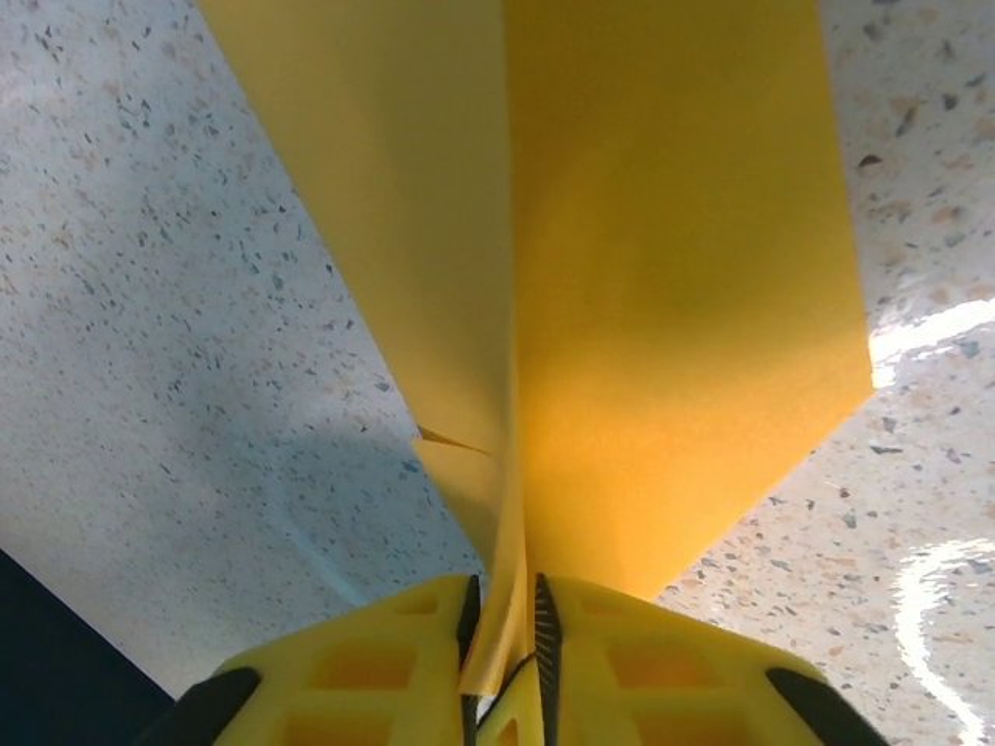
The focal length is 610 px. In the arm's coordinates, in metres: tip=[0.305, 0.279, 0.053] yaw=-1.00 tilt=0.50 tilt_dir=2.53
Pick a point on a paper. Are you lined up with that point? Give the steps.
Paper: pixel (669, 311)
Spot straight below the gripper: (594, 450)
Gap right in the picture ~ 0.009 m
Gap up in the picture ~ 0.033 m
Picture right, in the arm's axes = (cos(yaw), sin(yaw)) = (cos(-1.00), sin(-1.00)) = (0.540, -0.841)
Picture up, in the arm's axes = (-sin(yaw), cos(yaw)) = (0.841, 0.540)
Move = gap right * picture right + gap up * picture up = 0.009 * (0.540, -0.841) + 0.033 * (0.841, 0.540) = (0.033, 0.010) m
Goal = tip + move = (0.305, 0.279) + (0.033, 0.010) = (0.338, 0.289) m
Distance to move = sqrt(0.033**2 + 0.010**2) = 0.034 m
Lined up (within 0.02 m)? 0.034 >= 0.02, so no
